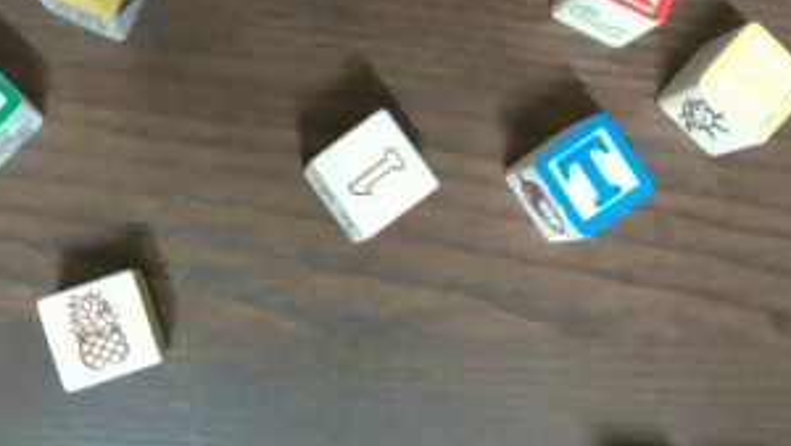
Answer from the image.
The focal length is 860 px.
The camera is 11.6 inches above the table.
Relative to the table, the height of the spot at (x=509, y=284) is 0.0 inches.
